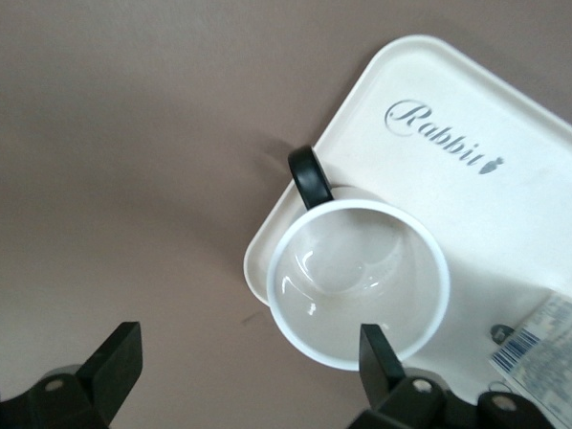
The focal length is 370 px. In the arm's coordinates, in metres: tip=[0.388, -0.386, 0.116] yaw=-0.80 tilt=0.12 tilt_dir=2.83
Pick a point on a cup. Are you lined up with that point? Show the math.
Cup: at (356, 280)
Where the gripper would land: (262, 305)
Gap right in the image ≈ 0.060 m
Gap up in the image ≈ -0.015 m (as if seen from straight overhead; perspective puts the point's pixel above the landing spot)
Image right, in the arm's axes = (cos(yaw), sin(yaw)) = (cos(-0.80), sin(-0.80)) = (0.697, -0.717)
Image up, in the arm's axes = (-sin(yaw), cos(yaw)) = (0.717, 0.697)
Move = gap right * image right + gap up * image up = 0.060 * (0.697, -0.717) + (-0.015) * (0.717, 0.697) = (0.031, -0.053) m
Goal = tip + move = (0.388, -0.386) + (0.031, -0.053) = (0.419, -0.439) m
Length of the move = sqrt(0.031^2 + (-0.053)^2) = 0.061 m
Lined up (within 0.02 m)? 0.061 >= 0.02, so no
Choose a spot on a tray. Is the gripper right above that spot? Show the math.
Tray: at (481, 190)
Where the gripper would land: (262, 305)
Gap right in the image ≈ 0.147 m
Gap up in the image ≈ 0.052 m
Image right, in the arm's axes = (cos(yaw), sin(yaw)) = (cos(-0.80), sin(-0.80)) = (0.697, -0.717)
Image up, in the arm's axes = (-sin(yaw), cos(yaw)) = (0.717, 0.697)
Move = gap right * image right + gap up * image up = 0.147 * (0.697, -0.717) + 0.052 * (0.717, 0.697) = (0.140, -0.069) m
Goal = tip + move = (0.388, -0.386) + (0.140, -0.069) = (0.528, -0.455) m
Length of the move = sqrt(0.140^2 + (-0.069)^2) = 0.156 m
Lined up (within 0.02 m)? 0.156 >= 0.02, so no
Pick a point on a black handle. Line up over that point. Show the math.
Black handle: at (309, 175)
Where the gripper would land: (262, 305)
Gap right in the image ≈ 0.026 m
Gap up in the image ≈ 0.070 m
Image right, in the arm's axes = (cos(yaw), sin(yaw)) = (cos(-0.80), sin(-0.80)) = (0.697, -0.717)
Image up, in the arm's axes = (-sin(yaw), cos(yaw)) = (0.717, 0.697)
Move = gap right * image right + gap up * image up = 0.026 * (0.697, -0.717) + 0.070 * (0.717, 0.697) = (0.068, 0.030) m
Goal = tip + move = (0.388, -0.386) + (0.068, 0.030) = (0.456, -0.356) m
Length of the move = sqrt(0.068^2 + 0.030^2) = 0.074 m
Lined up before moving (within 0.02 m)? 0.074 >= 0.02, so no
